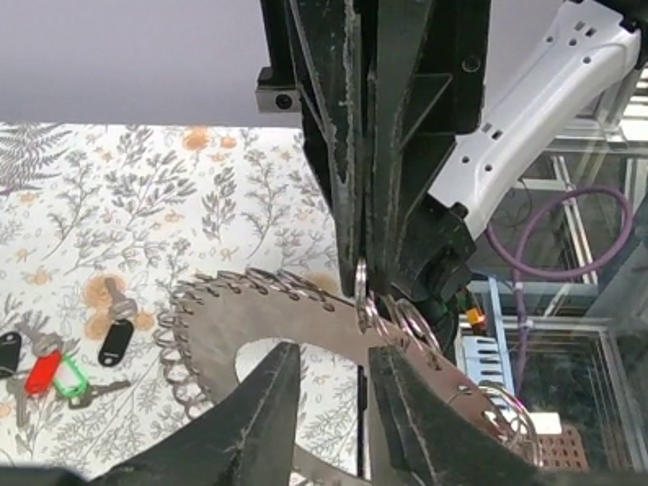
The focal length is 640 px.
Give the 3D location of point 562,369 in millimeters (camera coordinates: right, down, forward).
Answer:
(212, 113, 552)

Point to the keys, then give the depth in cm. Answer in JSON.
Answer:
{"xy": [49, 364], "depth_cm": 55.1}

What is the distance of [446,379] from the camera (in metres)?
0.165

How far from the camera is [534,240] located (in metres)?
0.652

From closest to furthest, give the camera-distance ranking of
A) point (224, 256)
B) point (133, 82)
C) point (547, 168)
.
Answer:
1. point (224, 256)
2. point (547, 168)
3. point (133, 82)

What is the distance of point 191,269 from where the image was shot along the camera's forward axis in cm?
62.6

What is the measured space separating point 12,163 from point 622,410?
2.222ft

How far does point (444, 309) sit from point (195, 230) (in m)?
0.276

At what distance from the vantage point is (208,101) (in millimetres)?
801

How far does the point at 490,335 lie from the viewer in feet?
1.889

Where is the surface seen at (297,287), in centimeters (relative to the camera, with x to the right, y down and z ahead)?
(-0.7, 1.3, 17.7)

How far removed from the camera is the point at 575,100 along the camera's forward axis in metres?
0.478

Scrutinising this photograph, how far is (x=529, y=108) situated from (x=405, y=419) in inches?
16.67

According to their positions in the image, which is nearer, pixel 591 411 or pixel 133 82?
pixel 591 411

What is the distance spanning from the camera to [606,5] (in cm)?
47.6

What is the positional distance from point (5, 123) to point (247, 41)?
30.7 centimetres

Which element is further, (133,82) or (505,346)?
(133,82)

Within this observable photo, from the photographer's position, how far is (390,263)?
167 mm

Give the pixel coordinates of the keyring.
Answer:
(227, 323)
